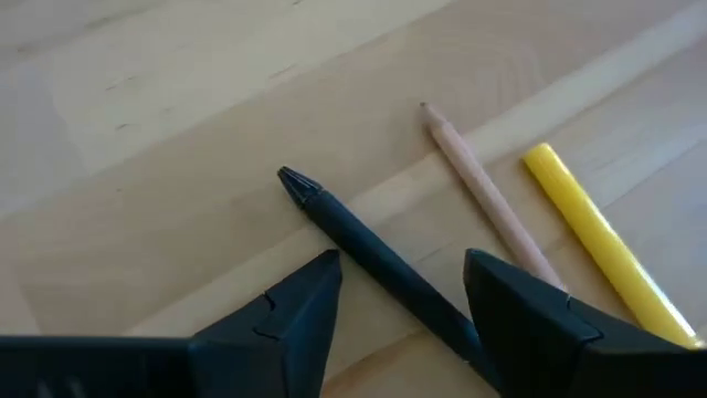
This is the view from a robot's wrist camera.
Query: the depth at the black pen @ (365, 249)?
A: 0.106 metres
B: 0.221 metres
Result: A: 0.106 metres
Query: How far is the yellow pencil @ (597, 237) from where the picture was taken?
A: 0.114 metres
B: 0.440 metres
C: 0.224 metres
D: 0.058 metres
Result: A: 0.114 metres
Query: How far from the camera would you say the tan pencil @ (486, 199) is?
A: 0.024 metres
B: 0.115 metres
C: 0.053 metres
Result: B: 0.115 metres
